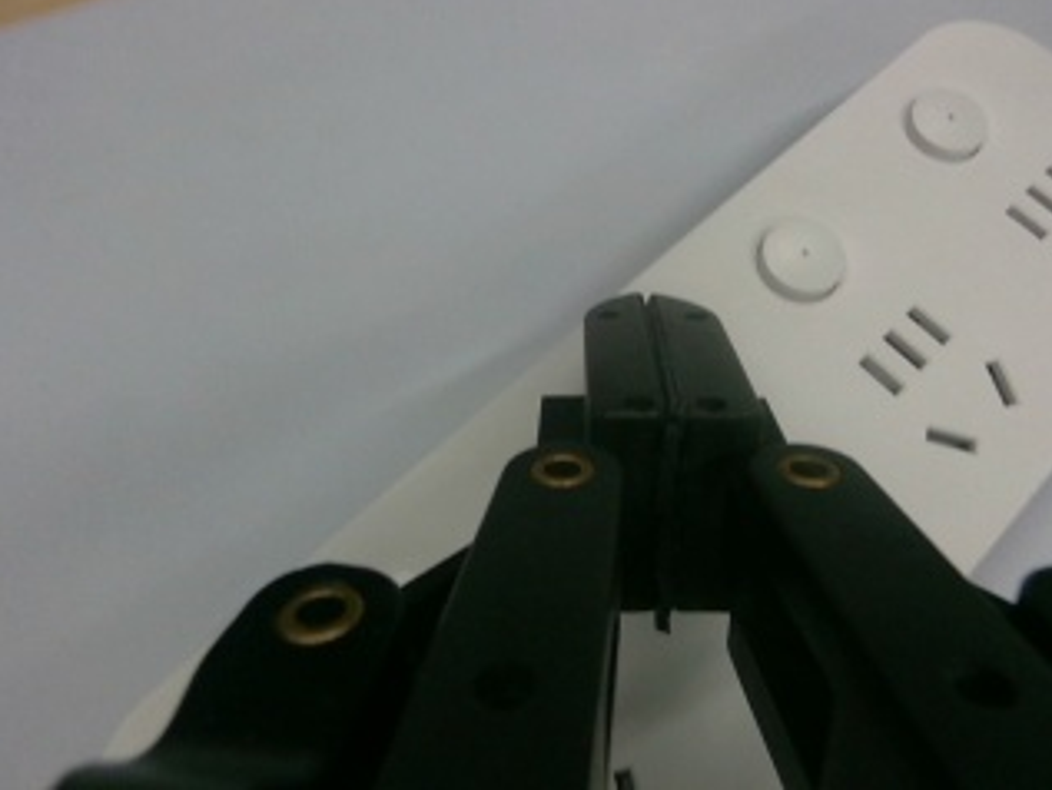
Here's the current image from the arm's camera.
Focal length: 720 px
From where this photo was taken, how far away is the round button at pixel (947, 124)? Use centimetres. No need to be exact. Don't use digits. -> Thirteen centimetres
